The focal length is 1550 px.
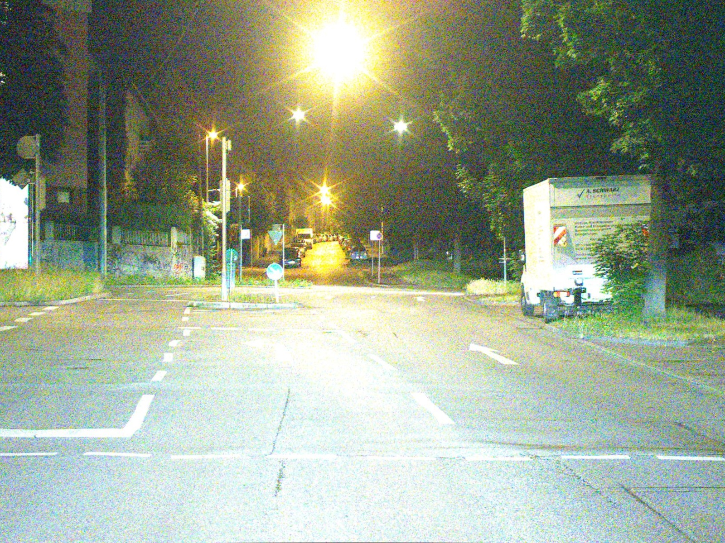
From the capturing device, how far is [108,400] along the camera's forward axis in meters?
15.6

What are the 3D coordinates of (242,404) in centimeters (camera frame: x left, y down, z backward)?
(120, 131, -1543)

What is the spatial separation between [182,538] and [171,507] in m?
1.01

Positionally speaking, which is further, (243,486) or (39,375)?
(39,375)

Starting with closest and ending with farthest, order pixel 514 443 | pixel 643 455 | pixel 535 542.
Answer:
pixel 535 542 < pixel 643 455 < pixel 514 443

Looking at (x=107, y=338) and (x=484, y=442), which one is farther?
(x=107, y=338)

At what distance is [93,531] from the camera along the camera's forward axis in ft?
27.8

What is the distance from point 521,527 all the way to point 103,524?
2.36 m

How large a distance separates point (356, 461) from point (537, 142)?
31.9 meters

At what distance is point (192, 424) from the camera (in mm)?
13645

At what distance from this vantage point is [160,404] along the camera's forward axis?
15167 millimetres

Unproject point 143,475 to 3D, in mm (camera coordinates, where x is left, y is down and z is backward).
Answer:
(1496, 1387, -10603)

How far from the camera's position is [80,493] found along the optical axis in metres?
9.70

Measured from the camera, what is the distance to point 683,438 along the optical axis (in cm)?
1331

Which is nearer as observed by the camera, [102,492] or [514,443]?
[102,492]

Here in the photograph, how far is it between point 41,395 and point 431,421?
430 centimetres

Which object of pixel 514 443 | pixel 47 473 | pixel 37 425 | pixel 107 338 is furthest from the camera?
pixel 107 338

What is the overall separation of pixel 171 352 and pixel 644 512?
13739 mm

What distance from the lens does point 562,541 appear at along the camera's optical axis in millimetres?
8416

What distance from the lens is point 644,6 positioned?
26.2m

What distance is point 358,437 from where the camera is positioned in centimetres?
1284

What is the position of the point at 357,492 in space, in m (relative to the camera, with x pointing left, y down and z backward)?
(0.03, 1.39, -9.83)

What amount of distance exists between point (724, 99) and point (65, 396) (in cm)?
1428
